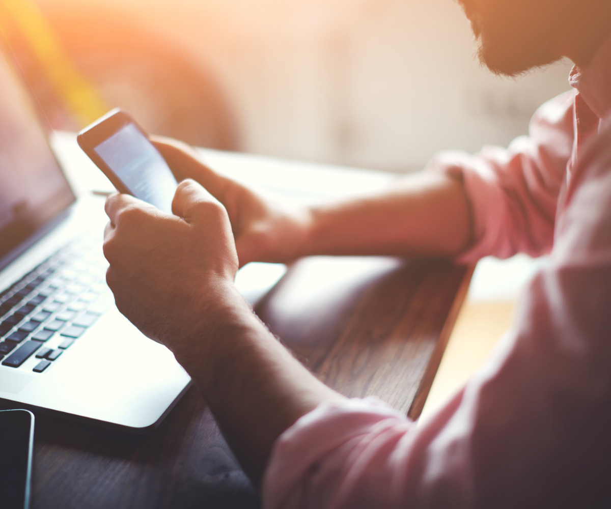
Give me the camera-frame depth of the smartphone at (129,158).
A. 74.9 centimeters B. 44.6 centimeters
B
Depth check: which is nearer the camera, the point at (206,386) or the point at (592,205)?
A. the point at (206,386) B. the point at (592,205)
B
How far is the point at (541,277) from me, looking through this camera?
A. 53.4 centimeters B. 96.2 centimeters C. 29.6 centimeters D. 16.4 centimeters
C
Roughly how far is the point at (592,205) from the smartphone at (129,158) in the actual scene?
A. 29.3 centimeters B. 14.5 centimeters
A
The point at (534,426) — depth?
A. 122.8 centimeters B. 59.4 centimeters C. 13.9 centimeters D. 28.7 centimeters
D
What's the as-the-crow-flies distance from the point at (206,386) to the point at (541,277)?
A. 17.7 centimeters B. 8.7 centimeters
A
